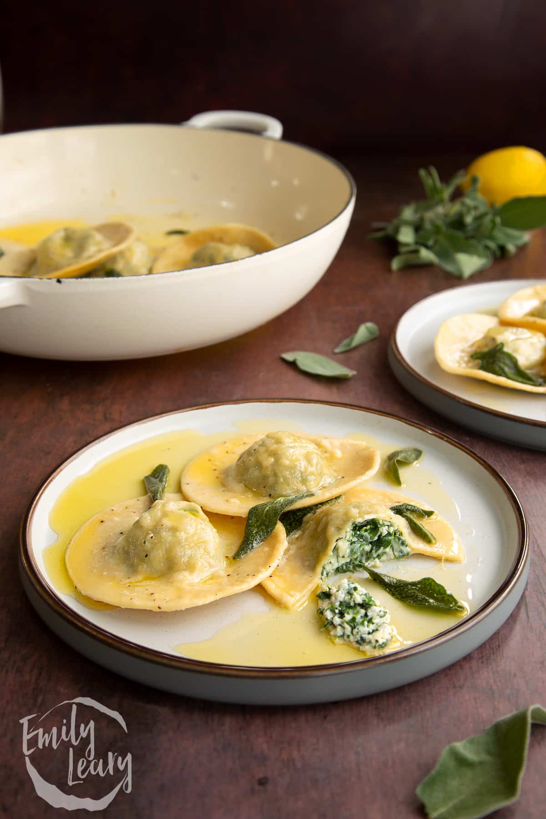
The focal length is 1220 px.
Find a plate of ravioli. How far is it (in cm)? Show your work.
Location: (274, 551)
Edge pixels: (20, 551), (524, 551)
Span in the image = 524 − 20 = 504 px
Actual span ≈ 22.4 cm
Depth = focal length × actual span ÷ span in the image = 1220 × 22.4 ÷ 504 = 54.2 cm
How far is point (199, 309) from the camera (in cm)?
68.3
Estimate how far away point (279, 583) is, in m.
0.53
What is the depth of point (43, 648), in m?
0.52
